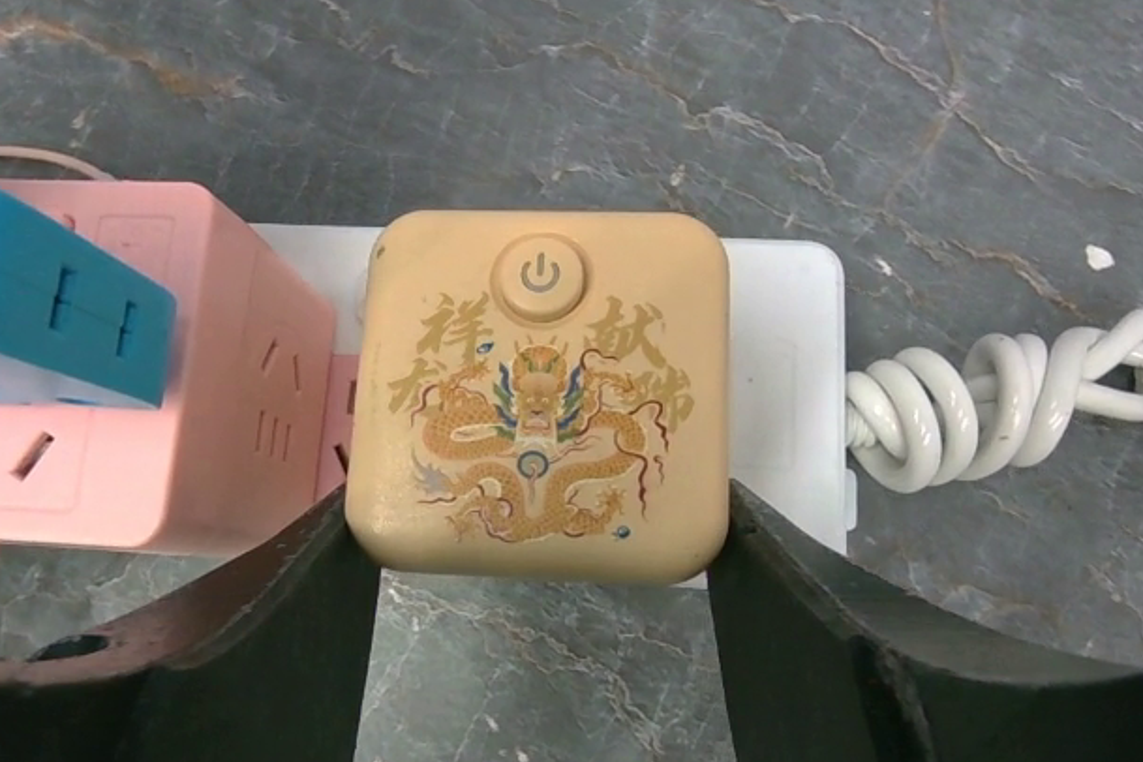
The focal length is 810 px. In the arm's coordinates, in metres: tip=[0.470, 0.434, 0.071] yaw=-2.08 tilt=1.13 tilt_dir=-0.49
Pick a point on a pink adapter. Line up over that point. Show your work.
Pink adapter: at (184, 475)
Going straight down, the gripper lands at: (544, 493)
Gap right in the picture ~ -0.055 m
Gap up in the picture ~ -0.001 m
Picture right, in the arm's axes = (cos(yaw), sin(yaw)) = (cos(-2.08), sin(-2.08)) = (-0.487, -0.873)
Picture up, in the arm's axes = (-sin(yaw), cos(yaw)) = (0.873, -0.487)
Move = gap right * picture right + gap up * picture up = -0.055 * (-0.487, -0.873) + (-0.001) * (0.873, -0.487) = (0.026, 0.049) m
Goal = tip + move = (0.470, 0.434) + (0.026, 0.049) = (0.496, 0.483) m
Distance to move = sqrt(0.026**2 + 0.049**2) = 0.055 m
Lined up to begin with (within 0.02 m)? 0.055 >= 0.02, so no
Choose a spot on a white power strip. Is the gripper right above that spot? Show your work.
White power strip: at (787, 276)
Going straight down, the gripper lands at: (544, 493)
Gap right in the picture ~ 0.053 m
Gap up in the picture ~ 0.051 m
Picture right, in the arm's axes = (cos(yaw), sin(yaw)) = (cos(-2.08), sin(-2.08)) = (-0.487, -0.873)
Picture up, in the arm's axes = (-sin(yaw), cos(yaw)) = (0.873, -0.487)
Move = gap right * picture right + gap up * picture up = 0.053 * (-0.487, -0.873) + 0.051 * (0.873, -0.487) = (0.019, -0.071) m
Goal = tip + move = (0.470, 0.434) + (0.019, -0.071) = (0.489, 0.363) m
Distance to move = sqrt(0.019**2 + (-0.071)**2) = 0.073 m
Lined up (within 0.02 m)? 0.073 >= 0.02, so no
